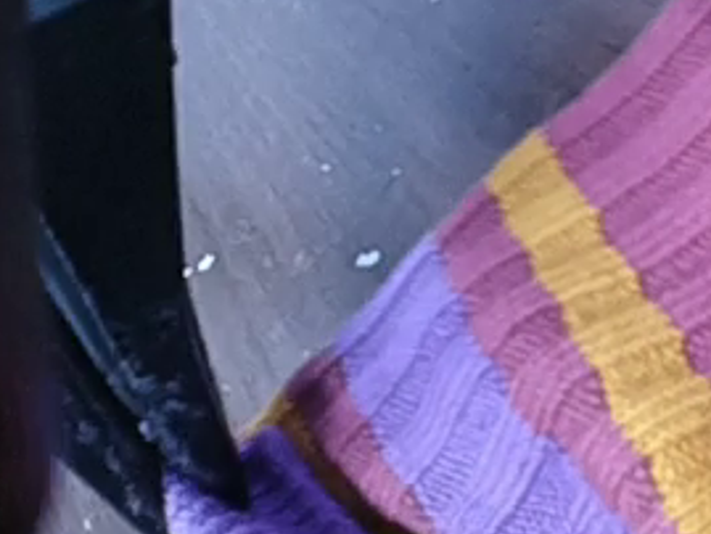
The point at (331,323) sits 0.152 meters from the camera.
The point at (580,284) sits 0.105 meters from the camera.
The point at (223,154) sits 0.196 meters from the camera.
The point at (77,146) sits 0.084 meters from the camera.
